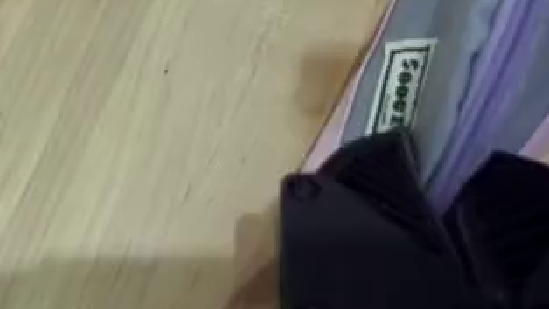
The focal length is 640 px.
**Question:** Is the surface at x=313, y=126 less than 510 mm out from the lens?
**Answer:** yes

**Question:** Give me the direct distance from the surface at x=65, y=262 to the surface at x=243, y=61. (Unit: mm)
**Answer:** 106 mm

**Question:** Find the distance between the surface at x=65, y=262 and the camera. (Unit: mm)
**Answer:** 238 mm

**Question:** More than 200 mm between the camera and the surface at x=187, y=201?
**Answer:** yes

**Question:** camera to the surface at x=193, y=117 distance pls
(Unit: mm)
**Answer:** 258 mm

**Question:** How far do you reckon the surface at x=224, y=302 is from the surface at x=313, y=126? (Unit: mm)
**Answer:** 78 mm

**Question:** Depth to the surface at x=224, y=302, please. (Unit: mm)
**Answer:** 241 mm

